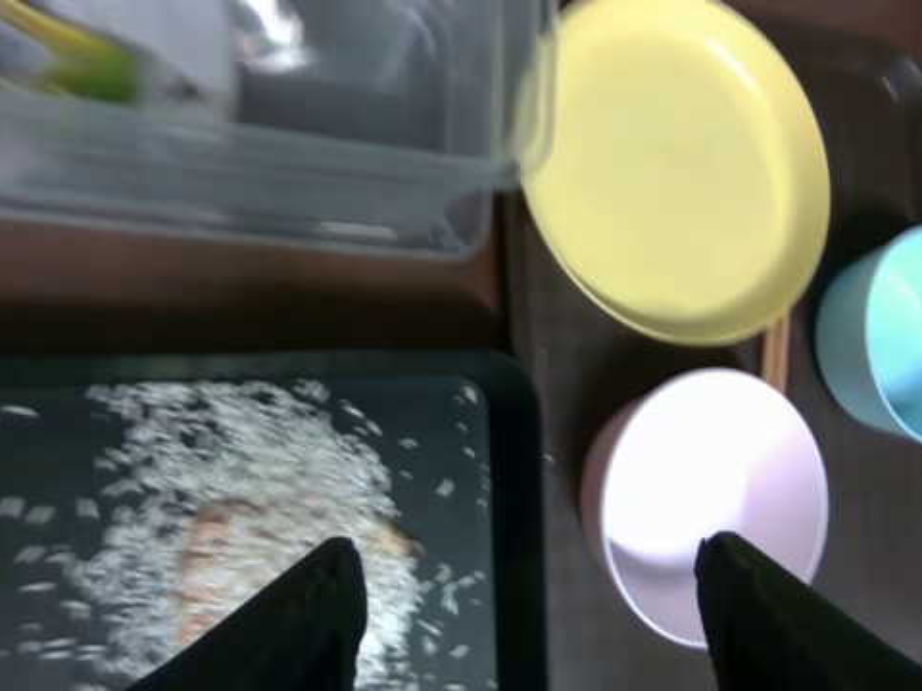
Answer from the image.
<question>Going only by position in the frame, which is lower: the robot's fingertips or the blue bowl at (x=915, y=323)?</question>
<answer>the robot's fingertips</answer>
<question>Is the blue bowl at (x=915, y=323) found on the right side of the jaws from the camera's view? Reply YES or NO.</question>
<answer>YES</answer>
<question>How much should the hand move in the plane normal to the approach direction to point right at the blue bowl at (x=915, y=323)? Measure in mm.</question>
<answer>right 241, then down 83</answer>
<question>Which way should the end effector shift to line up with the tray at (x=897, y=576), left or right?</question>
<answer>right</answer>
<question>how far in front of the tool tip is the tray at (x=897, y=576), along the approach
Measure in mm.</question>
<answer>200</answer>
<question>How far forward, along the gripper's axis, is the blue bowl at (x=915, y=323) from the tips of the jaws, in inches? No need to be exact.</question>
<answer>11</answer>
